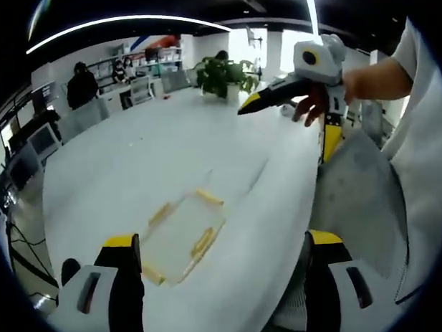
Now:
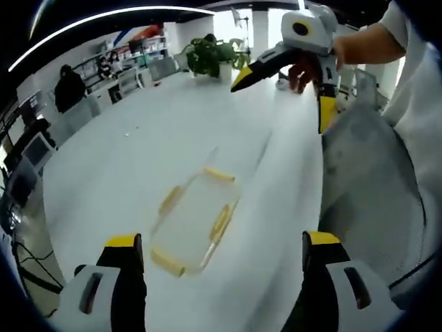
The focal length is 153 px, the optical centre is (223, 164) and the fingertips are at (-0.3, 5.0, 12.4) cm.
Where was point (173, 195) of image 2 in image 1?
[164, 210]
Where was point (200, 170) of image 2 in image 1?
[193, 191]
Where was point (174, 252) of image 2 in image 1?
[158, 262]
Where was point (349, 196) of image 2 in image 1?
[339, 228]
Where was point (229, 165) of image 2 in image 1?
[221, 188]
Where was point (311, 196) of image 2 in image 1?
[297, 226]
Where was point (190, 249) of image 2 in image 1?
[172, 262]
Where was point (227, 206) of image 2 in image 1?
[211, 229]
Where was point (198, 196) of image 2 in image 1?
[187, 215]
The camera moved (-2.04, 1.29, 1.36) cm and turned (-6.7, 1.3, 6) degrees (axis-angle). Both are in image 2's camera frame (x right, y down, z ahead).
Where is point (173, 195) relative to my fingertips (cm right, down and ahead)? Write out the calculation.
Same point in image 1: (164, 210)
Lens distortion: small
Without the rotation = (164, 210) rotated by (6.7, -1.3, -6) degrees = (166, 197)
Shift in x = 166 - 173 = -7 px, too small to triangulate
Estimated depth ~ 25.1 cm
Right of the camera ~ -8.6 cm
Down from the camera ~ 5.4 cm
Offset = (right, down, depth) - fingertips = (-8.6, 5.4, 25.1) - (-0.3, 5.0, 12.4) = (-8.3, 0.4, 12.7) cm
Would closing now pinch that exact spot? no
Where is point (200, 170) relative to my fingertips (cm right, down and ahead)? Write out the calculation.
Same point in image 1: (193, 191)
Lens distortion: small
Without the rotation = (193, 191) rotated by (6.7, -1.3, -6) degrees = (192, 176)
Shift in x = 192 - 200 = -8 px, too small to triangulate
Estimated depth ~ 32.0 cm
Right of the camera = (x - centre x) * depth / focal length = (200 - 223) * 32.0 / 153 = -4.8 cm
Down from the camera = (y - centre y) * depth / focal length = (170 - 164) * 32.0 / 153 = 1.3 cm
Offset = (right, down, depth) - fingertips = (-4.8, 1.3, 32.0) - (-0.3, 5.0, 12.4) = (-4.5, -3.7, 19.6) cm
Would closing now pinch that exact spot? no
